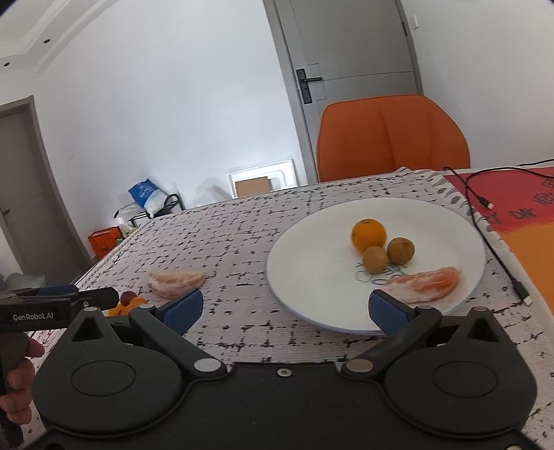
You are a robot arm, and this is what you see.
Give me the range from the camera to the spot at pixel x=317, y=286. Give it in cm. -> Looks like 23 centimetres.
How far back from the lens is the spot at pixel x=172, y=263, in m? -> Its depth is about 0.35 metres.
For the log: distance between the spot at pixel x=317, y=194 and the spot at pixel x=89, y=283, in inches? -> Roughly 17 inches.
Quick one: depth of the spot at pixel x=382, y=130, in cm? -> About 69 centimetres from the camera.
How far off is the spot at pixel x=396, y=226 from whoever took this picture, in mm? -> About 271 millimetres from the camera.
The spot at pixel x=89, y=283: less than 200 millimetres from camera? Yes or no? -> no
